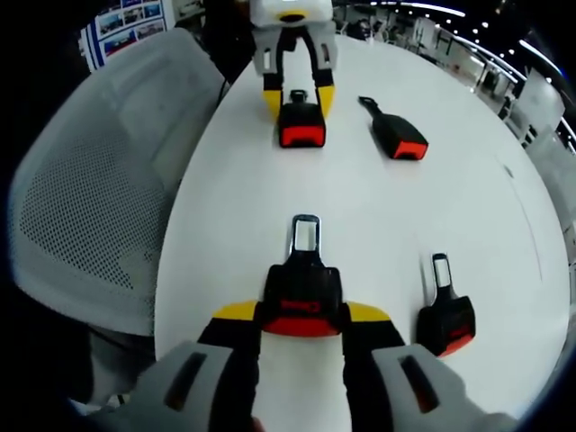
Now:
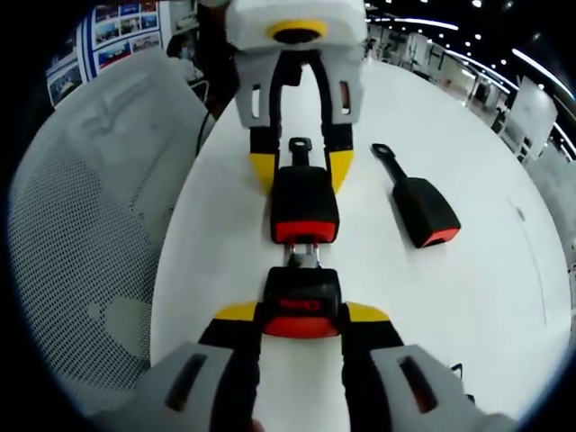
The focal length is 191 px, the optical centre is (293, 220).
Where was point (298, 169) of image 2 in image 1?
[297, 104]
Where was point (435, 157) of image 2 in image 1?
[417, 110]
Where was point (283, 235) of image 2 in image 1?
[288, 138]
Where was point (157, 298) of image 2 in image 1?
[182, 195]
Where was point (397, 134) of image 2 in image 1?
[383, 93]
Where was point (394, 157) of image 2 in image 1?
[377, 105]
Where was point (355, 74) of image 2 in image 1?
[331, 39]
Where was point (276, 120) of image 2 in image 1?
[281, 71]
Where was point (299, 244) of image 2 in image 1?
[296, 146]
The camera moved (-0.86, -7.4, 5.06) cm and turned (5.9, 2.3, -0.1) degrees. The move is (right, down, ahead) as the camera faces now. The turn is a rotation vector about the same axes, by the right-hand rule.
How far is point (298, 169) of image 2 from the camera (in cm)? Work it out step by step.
In image 1: (297, 104)
Lens distortion: too large to triangulate
Depth by eye ~ 16.1 cm
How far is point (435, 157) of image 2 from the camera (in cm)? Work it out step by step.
In image 1: (417, 110)
Lens distortion: too large to triangulate
Depth by eye ~ 23.1 cm
